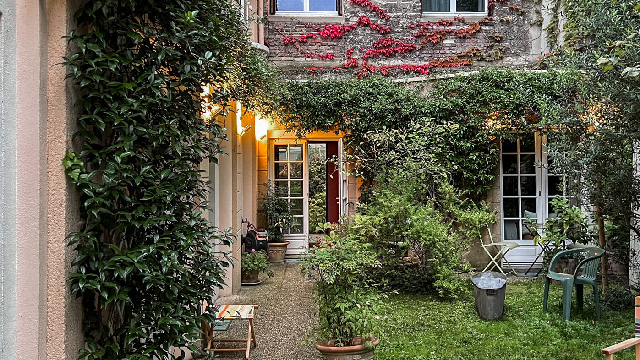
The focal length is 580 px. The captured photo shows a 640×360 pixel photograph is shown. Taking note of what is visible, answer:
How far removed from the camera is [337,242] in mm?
5011

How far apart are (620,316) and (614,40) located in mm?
3304

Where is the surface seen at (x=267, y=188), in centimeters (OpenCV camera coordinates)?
(-101, 17, 1127)

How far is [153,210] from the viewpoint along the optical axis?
285cm

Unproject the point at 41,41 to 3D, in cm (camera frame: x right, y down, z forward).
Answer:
(-126, -63, 267)

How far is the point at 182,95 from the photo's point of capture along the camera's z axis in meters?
3.15

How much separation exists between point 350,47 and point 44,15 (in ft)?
27.7

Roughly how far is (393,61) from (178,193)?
27.4 feet

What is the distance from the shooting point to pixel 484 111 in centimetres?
966

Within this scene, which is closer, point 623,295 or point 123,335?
point 123,335

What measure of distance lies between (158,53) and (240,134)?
566cm

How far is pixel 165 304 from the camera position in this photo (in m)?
2.94

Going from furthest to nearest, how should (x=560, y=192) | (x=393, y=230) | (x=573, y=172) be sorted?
1. (x=560, y=192)
2. (x=393, y=230)
3. (x=573, y=172)

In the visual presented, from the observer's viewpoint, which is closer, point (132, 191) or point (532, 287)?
point (132, 191)

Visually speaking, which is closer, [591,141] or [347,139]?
[591,141]

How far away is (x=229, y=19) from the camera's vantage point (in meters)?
4.03

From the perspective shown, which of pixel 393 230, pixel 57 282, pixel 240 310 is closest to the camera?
pixel 57 282

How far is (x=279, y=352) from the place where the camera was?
18.8 feet

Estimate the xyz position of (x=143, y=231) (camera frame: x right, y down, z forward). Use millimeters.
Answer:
(-878, 252, 2955)

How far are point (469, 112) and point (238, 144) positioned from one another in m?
3.98

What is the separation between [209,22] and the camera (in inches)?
128

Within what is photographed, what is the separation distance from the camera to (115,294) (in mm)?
2799

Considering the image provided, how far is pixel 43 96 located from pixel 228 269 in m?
5.45
